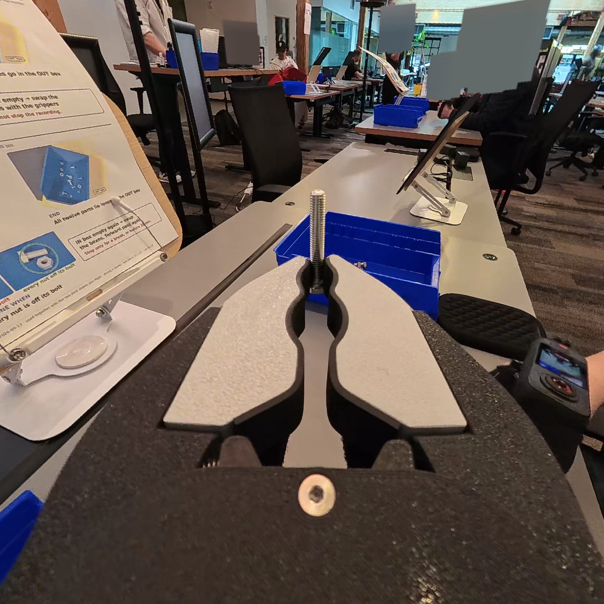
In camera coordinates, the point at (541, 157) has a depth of 180 centimetres.
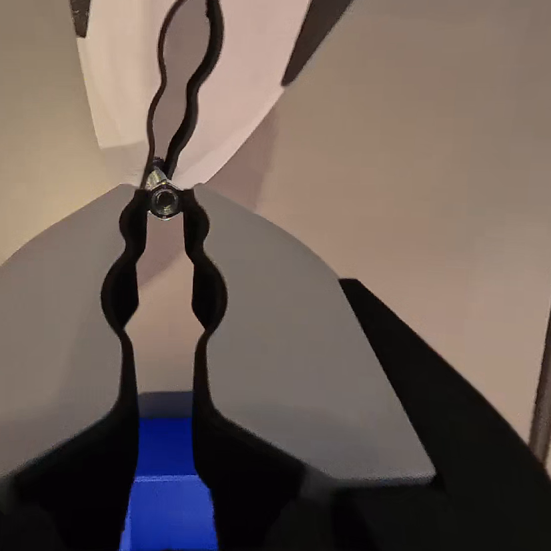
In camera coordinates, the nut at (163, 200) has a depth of 15 centimetres.
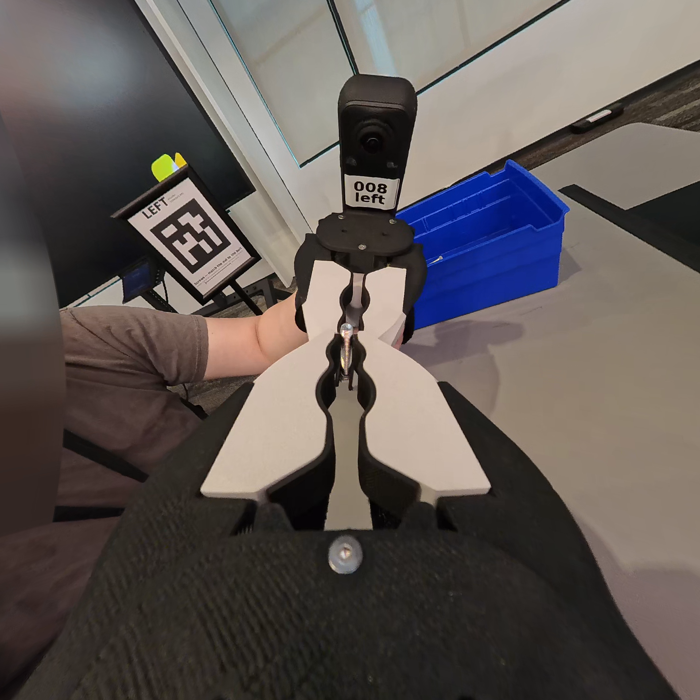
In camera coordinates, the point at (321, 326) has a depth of 17 centimetres.
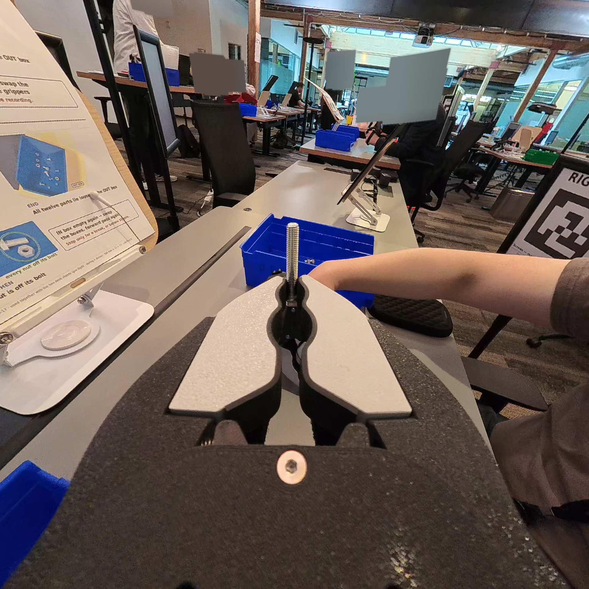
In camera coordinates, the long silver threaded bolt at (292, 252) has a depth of 12 centimetres.
